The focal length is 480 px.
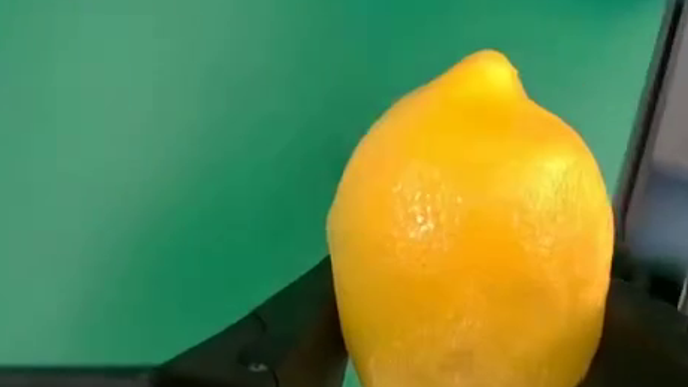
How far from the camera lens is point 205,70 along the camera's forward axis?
0.20m

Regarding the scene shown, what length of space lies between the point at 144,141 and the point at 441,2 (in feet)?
0.46

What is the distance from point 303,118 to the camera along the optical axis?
20.7 centimetres

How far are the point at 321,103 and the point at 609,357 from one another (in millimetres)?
154

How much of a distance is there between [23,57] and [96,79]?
0.02 m

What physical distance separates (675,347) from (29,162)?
206 millimetres

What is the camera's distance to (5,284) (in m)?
0.19

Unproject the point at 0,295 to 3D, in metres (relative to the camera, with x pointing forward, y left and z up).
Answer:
(0.185, 0.122, -0.036)

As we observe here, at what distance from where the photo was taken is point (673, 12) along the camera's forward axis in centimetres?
25.3

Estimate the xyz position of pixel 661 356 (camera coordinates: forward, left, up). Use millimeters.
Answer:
(72, -51, -26)

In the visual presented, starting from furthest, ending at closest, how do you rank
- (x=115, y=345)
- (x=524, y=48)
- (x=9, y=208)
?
(x=524, y=48) > (x=9, y=208) > (x=115, y=345)

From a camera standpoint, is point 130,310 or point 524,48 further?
point 524,48

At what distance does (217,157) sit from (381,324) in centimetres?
13.8

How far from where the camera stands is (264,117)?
204mm

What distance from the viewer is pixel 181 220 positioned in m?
0.20

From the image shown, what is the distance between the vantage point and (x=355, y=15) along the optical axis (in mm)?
207

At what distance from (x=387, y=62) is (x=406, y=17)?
0.02m

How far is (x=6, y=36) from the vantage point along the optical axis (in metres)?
0.18

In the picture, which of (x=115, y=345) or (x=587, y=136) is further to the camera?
(x=587, y=136)

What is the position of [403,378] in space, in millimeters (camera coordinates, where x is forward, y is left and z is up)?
(82, -10, -32)

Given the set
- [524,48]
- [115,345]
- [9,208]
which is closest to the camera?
[115,345]

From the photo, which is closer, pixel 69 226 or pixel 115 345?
pixel 115 345

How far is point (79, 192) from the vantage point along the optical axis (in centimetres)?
19.2
